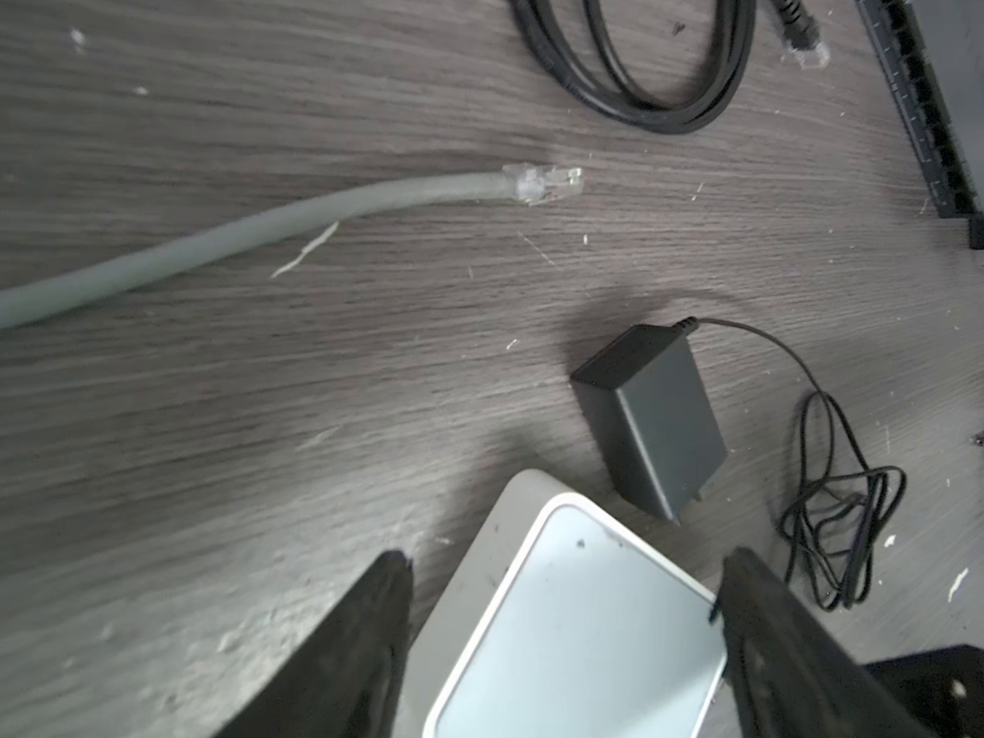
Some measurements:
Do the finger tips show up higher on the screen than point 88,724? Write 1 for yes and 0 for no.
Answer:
1
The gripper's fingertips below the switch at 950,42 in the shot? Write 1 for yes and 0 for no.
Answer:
1
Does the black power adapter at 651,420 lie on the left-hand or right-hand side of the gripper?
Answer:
right
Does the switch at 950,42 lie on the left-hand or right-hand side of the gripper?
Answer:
right
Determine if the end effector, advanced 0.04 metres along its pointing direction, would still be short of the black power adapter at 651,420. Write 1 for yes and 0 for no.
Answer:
1
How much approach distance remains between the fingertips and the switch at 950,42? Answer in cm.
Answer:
23.2
